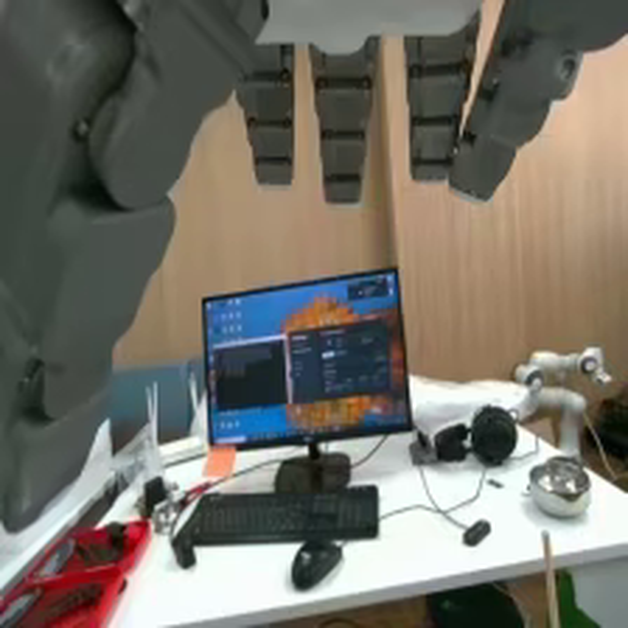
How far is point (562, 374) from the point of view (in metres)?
2.585

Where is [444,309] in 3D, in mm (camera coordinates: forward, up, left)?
(2523, 14, -828)

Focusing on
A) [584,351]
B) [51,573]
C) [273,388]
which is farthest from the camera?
[584,351]

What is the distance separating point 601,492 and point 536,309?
206.0cm

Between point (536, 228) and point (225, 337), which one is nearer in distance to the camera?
point (225, 337)

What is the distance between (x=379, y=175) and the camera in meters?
2.758

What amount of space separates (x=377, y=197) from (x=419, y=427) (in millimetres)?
1878

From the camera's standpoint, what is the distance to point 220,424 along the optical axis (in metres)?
1.048

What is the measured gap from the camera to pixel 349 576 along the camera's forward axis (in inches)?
26.80

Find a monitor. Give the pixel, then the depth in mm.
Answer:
[306, 363], 1033 mm

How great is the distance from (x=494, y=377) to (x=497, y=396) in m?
1.610

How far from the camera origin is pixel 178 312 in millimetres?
2665

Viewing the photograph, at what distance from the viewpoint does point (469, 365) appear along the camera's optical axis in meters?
2.553

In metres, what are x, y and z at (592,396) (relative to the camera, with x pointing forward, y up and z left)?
(2.736, -0.456, -1.974)

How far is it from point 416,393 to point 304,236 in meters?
1.775

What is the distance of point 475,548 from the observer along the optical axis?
0.704 m

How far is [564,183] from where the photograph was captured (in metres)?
2.632

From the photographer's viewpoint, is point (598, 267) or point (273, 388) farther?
point (598, 267)
